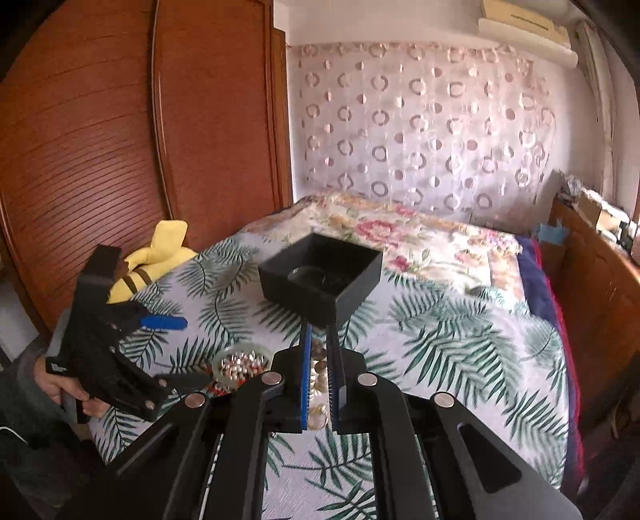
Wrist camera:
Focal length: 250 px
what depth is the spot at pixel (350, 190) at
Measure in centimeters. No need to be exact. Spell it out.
two hundred twenty-two centimetres

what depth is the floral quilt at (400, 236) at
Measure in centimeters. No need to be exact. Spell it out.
one hundred fourteen centimetres

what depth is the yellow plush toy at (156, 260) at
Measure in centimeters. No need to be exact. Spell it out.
sixty-three centimetres

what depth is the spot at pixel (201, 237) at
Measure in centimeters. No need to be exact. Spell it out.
one hundred four centimetres

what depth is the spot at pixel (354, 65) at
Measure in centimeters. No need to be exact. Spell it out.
one hundred fifty-five centimetres

